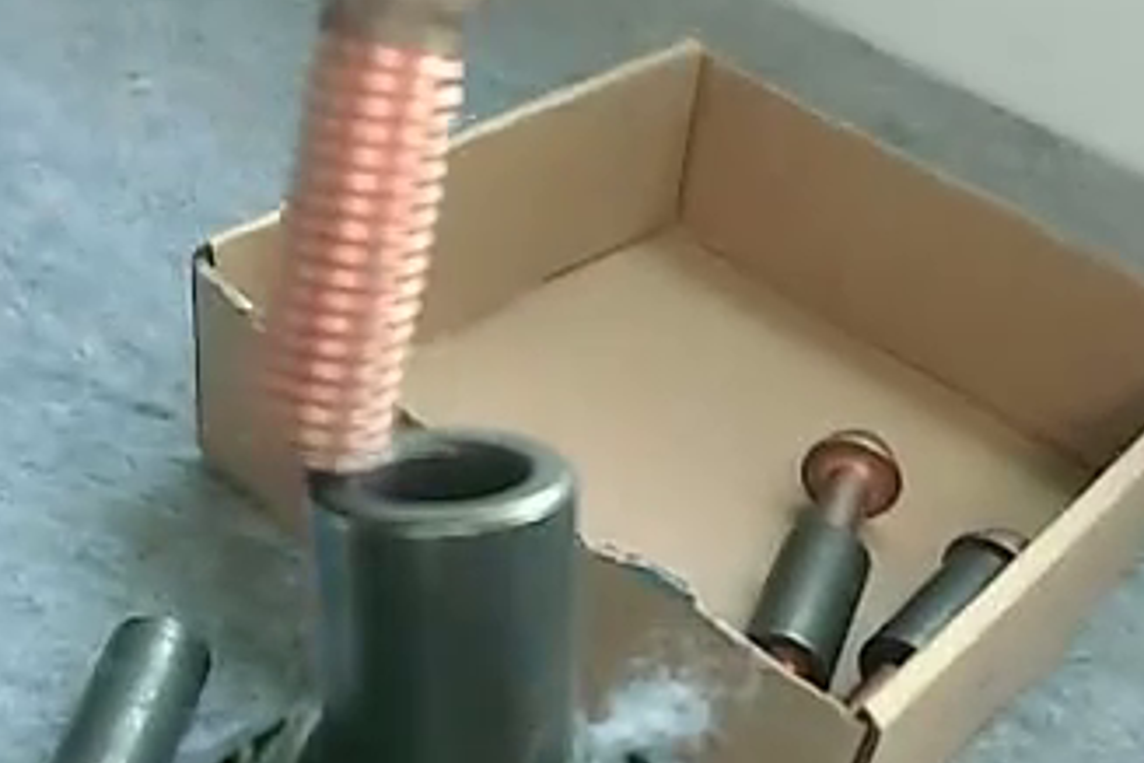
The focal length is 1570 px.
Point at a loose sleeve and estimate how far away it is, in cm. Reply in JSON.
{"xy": [127, 722], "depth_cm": 24.9}
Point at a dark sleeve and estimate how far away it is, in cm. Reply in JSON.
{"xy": [442, 614], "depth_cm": 9.7}
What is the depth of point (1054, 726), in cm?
29.7
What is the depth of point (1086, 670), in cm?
31.0
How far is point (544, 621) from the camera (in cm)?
10.0
